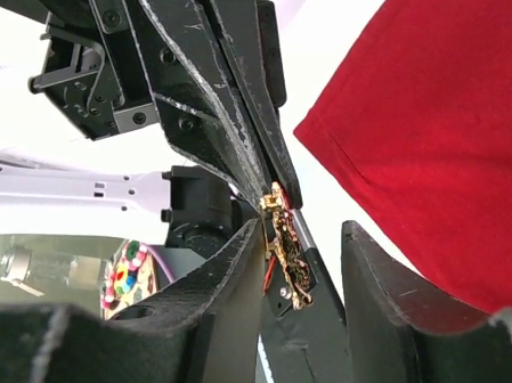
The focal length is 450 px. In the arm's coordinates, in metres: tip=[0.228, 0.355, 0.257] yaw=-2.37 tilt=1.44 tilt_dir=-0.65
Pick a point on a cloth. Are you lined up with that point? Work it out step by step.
Cloth: pixel (489, 117)
Going straight down, the gripper lands at: (302, 227)
Offset right in the picture ≈ -0.019 m, ignoring height (the point only appears right of the landing spot because of the viewpoint)
Offset up in the picture ≈ 0.163 m
Picture right, in the arm's axes = (cos(yaw), sin(yaw)) = (cos(-2.37), sin(-2.37)) = (-0.717, -0.697)
Picture up, in the arm's axes = (-sin(yaw), cos(yaw)) = (0.697, -0.717)
Move = offset right × picture right + offset up × picture up = -0.019 × (-0.717, -0.697) + 0.163 × (0.697, -0.717) = (0.127, -0.104) m
Target = tip + move = (0.228, 0.355) + (0.127, -0.104) = (0.355, 0.251) m
Distance to move = √(0.127² + (-0.104)²) = 0.164 m
Lined up (within 0.02 m)? 0.164 ≥ 0.02, so no
